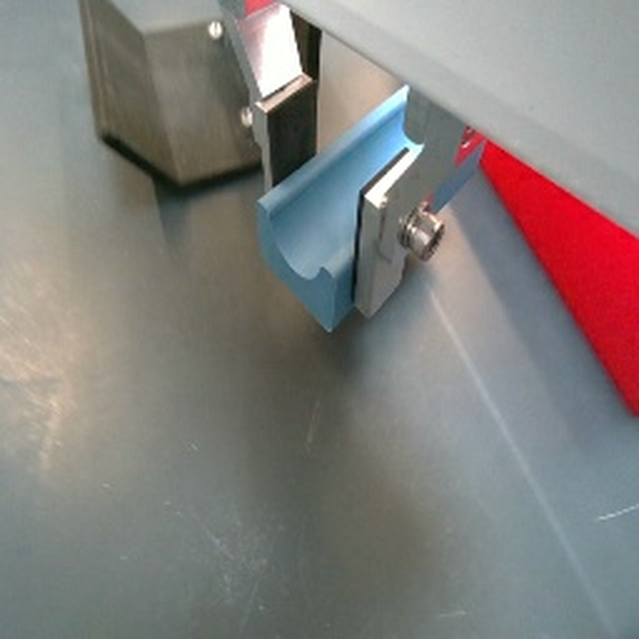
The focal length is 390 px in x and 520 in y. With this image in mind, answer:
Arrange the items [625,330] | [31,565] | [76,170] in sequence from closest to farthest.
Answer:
[31,565] → [625,330] → [76,170]

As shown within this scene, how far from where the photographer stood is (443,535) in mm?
140

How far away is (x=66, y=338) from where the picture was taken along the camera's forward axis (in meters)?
0.17

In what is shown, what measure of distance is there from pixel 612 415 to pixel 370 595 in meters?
0.12

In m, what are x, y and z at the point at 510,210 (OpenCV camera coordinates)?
(0.109, -0.045, 0.213)

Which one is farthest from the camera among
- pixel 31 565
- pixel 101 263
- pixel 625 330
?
pixel 101 263

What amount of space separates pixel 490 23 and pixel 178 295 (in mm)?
150

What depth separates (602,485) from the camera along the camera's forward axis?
0.15m

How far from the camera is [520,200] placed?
204 millimetres

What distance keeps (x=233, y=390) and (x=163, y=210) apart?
8.8cm

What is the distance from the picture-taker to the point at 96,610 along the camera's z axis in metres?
0.12

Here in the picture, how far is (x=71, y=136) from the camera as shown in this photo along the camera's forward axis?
22.1 cm

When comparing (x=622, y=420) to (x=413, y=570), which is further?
(x=622, y=420)

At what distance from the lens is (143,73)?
0.748ft

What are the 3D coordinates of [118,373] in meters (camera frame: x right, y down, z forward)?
(-0.080, 0.017, 0.160)

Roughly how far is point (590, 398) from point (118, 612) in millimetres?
194

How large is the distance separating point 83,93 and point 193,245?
0.12 metres

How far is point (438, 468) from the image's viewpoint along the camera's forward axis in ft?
0.49

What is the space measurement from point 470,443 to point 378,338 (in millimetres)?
50

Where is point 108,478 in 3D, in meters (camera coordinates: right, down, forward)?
(-0.075, 0.044, 0.142)

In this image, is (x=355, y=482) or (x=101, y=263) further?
(x=101, y=263)

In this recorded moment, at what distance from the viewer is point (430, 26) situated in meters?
0.07

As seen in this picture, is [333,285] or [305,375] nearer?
[333,285]
